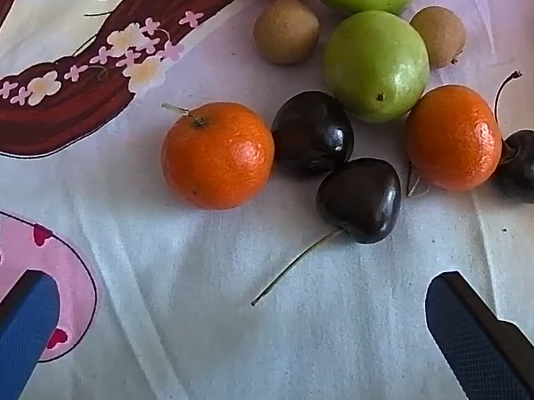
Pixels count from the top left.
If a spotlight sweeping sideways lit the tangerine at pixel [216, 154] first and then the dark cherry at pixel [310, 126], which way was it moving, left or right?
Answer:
Right
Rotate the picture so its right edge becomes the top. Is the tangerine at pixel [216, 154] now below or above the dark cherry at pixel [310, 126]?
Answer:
Below
